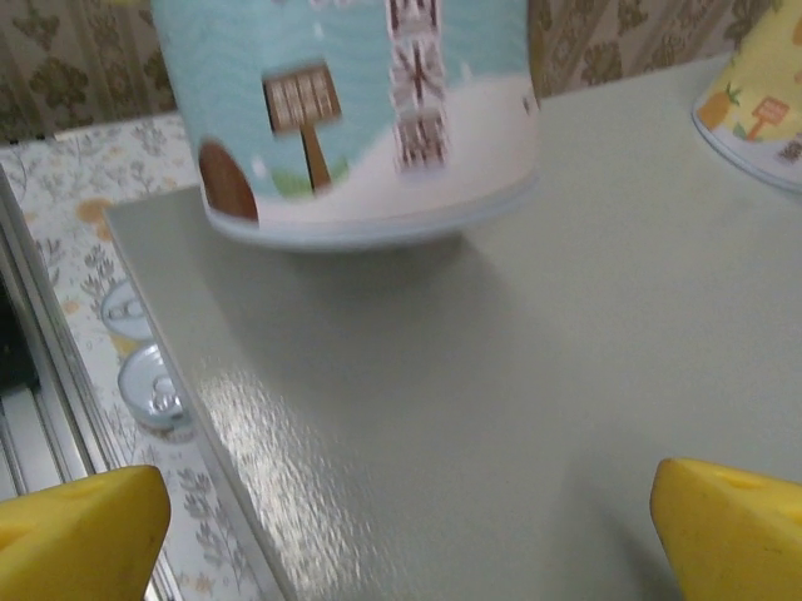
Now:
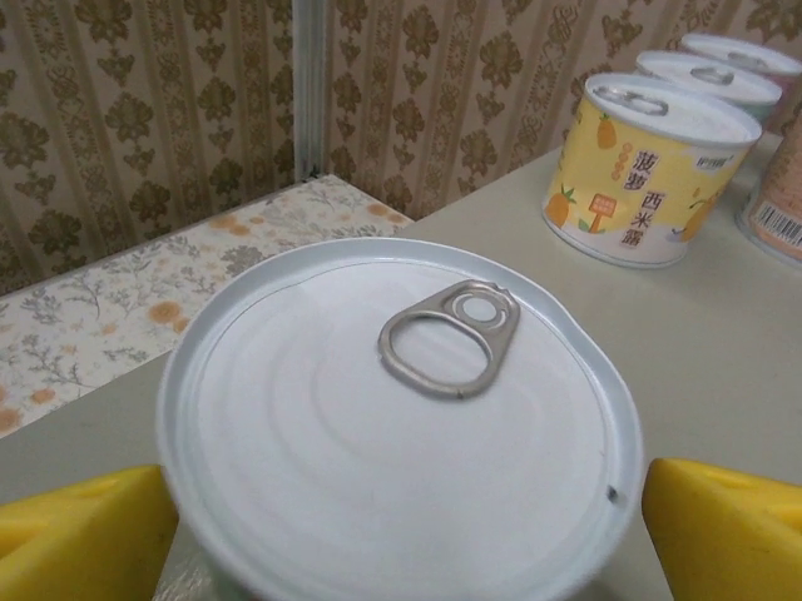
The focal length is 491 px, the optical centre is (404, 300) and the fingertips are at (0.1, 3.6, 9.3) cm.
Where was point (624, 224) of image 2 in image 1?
[789, 135]
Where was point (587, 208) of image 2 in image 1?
[750, 112]
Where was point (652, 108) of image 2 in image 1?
out of view
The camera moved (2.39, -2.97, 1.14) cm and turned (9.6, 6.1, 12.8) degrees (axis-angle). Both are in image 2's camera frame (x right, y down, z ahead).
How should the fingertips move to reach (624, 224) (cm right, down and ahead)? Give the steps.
Match in image 1: (789, 135)
Lens distortion: small
Without the rotation = (789, 135) rotated by (-9.6, -6.1, -12.8) degrees = (664, 164)
Disparity in y = 164 - 224 = -60 px
Pixels from centre = 164 - 300 = -136 px
Depth = (focal length * move down - pixels from centre * move ahead) / disparity = (491 * (-2.97) - (-136) * 1.14) / (-60) = (-1458.27 - (-155.04)) / (-60) = -1303.23 / (-60) = 21.7 cm
Right of the camera = (x - centre x) * depth / focal length = (624 - 404) * 21.7 / 491 = 9.7 cm
Down from the camera = (y - centre y) * depth / focal length = (224 - 300) * 21.7 / 491 = -3.4 cm
From the fingertips = (right, down, depth) - fingertips = (9.7, -3.4, 21.7) - (0.1, 3.6, 9.3) = (9.6, -7.0, 12.4) cm
If I closed now, would that point be between the fingertips? no
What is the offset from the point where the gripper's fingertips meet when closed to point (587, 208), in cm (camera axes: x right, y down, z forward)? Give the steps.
Match in image 1: (750, 112)
Lens distortion: small
Without the rotation = (750, 112) rotated by (-9.6, -6.1, -12.8) degrees = (626, 152)
Disparity in y = 152 - 208 = -56 px
Pixels from centre = 152 - 300 = -148 px
Depth = (focal length * move down - pixels from centre * move ahead) / disparity = (491 * (-2.97) - (-148) * 1.14) / (-56) = (-1458.27 - (-168.72)) / (-56) = -1289.55 / (-56) = 23.0 cm
Right of the camera = (x - centre x) * depth / focal length = (587 - 404) * 23.0 / 491 = 8.6 cm
Down from the camera = (y - centre y) * depth / focal length = (208 - 300) * 23.0 / 491 = -4.3 cm
From the fingertips = (right, down, depth) - fingertips = (8.6, -4.3, 23.0) - (0.1, 3.6, 9.3) = (8.5, -7.9, 13.7) cm
If I closed now, would that point be between the fingertips? no
